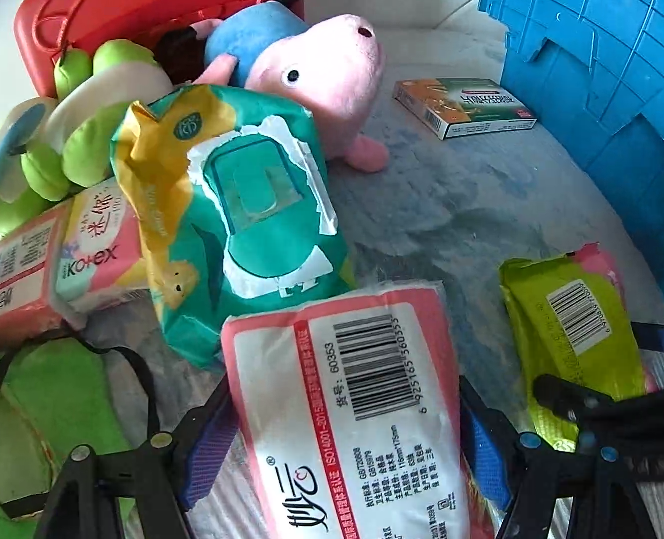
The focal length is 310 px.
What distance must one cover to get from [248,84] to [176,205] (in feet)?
0.33

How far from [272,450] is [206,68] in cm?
25.9

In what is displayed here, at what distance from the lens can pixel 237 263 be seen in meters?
0.12

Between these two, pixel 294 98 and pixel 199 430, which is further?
pixel 294 98

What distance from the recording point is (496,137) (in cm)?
24.4

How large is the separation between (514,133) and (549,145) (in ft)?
0.16

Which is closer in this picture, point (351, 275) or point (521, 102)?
point (351, 275)

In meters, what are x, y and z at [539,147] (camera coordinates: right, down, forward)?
(0.210, -0.131, 0.244)

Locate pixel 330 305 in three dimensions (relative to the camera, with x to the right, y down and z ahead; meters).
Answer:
(0.000, 0.012, 0.099)

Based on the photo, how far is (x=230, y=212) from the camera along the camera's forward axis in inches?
4.84

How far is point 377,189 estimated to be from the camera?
0.20 m

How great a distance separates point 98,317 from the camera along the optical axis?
15.5 cm

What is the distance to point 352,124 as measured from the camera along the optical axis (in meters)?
0.17

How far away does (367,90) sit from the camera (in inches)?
5.71

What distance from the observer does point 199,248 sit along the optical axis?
129 millimetres

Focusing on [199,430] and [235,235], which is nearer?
[199,430]

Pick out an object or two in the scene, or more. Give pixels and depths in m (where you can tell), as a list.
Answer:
- container [644,84]
- wipes pack [234,223]: 0.122 m
- case [143,4]
- plush frog [78,134]
- mat [443,208]: 0.196 m
- pad packet [93,254]: 0.130 m

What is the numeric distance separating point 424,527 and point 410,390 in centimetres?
5.1
